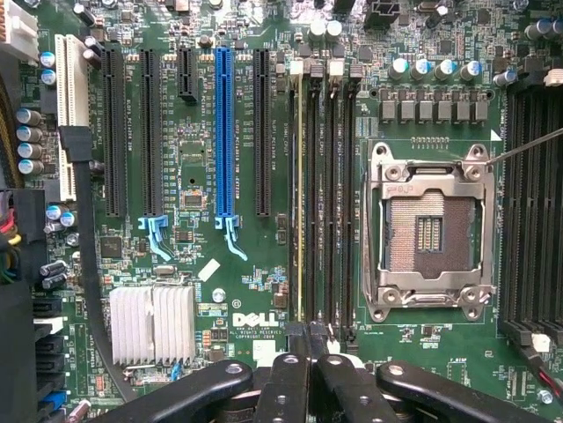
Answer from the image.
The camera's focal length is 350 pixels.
In three-dimensional space, how far apart are the ram located at (300,219) and the empty processor socket located at (432,229), in inches? Use a full sentence.
Answer: The actual distance between the ram located at (300,219) and the empty processor socket located at (432,229) is close to 3.0 inches.
Could you estimate how far the empty processor socket located at (432,229) is from the camera, in inches? Use a full sentence.
Answer: Along the camera's viewing axis, the empty processor socket located at (432,229) is 7.8 inches out.
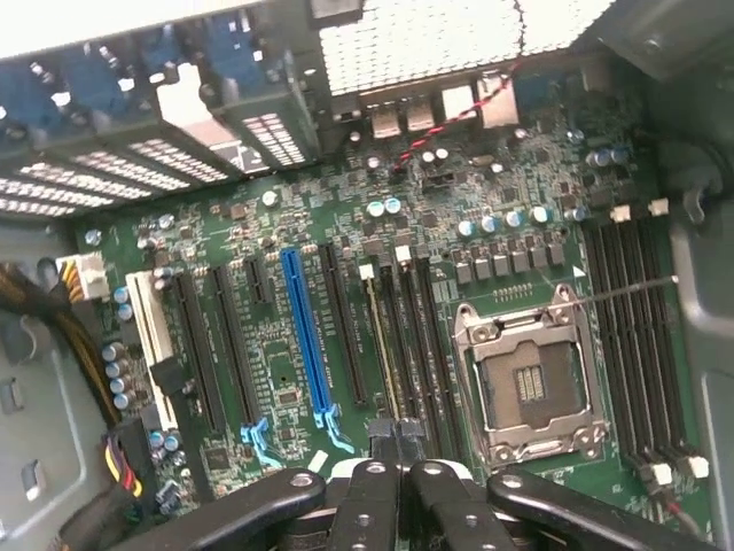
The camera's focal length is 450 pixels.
In three-dimensional space, how far apart are the motherboard located at (345,346) and the ram located at (381,350), in inches? Use a full sentence.
Answer: The actual distance between the motherboard located at (345,346) and the ram located at (381,350) is close to 0.8 inches.
Could you estimate how far the ram located at (381,350) is from the camera, in inches? Use a full sentence.
Answer: Along the camera's viewing axis, the ram located at (381,350) is 9.9 inches out.
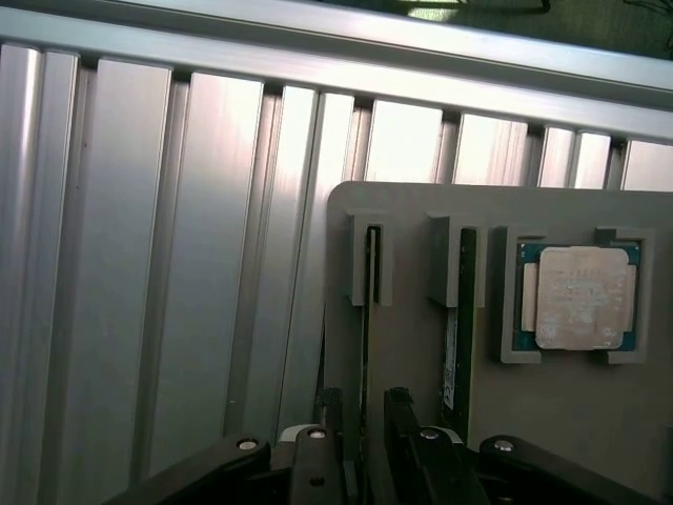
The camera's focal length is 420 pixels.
In three-dimensional space, how far apart are the grey holder located at (422,221) and the ram located at (369,316), in inches? Use a full sentence.
Answer: The actual distance between the grey holder located at (422,221) and the ram located at (369,316) is close to 1.9 inches.
Could you estimate how far the grey holder located at (422,221) is from the camera, in inches? Use a full sentence.
Answer: Along the camera's viewing axis, the grey holder located at (422,221) is 7.0 inches out.
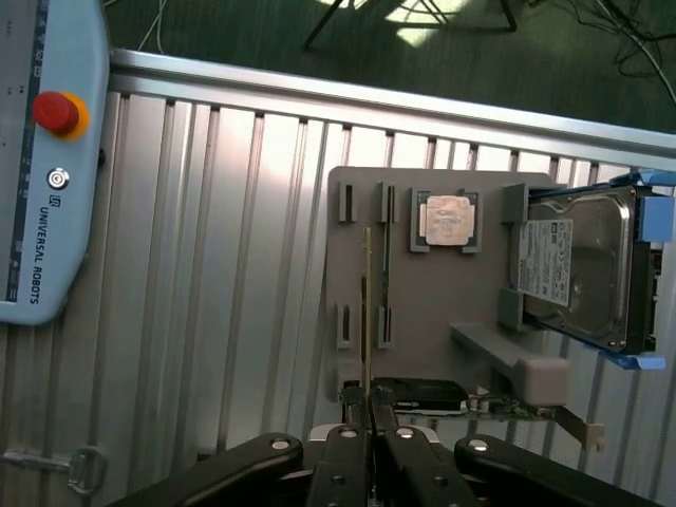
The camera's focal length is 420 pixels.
In three-dimensional space, how far apart are the tray located at (423,306) and the hard drive located at (576,269), in inches? Use a full sentence.
Answer: The actual distance between the tray located at (423,306) and the hard drive located at (576,269) is close to 5.4 inches.
Could you estimate how far the hard drive located at (576,269) is from the camera, in inches? Use a full sentence.
Answer: Along the camera's viewing axis, the hard drive located at (576,269) is 11.2 inches out.
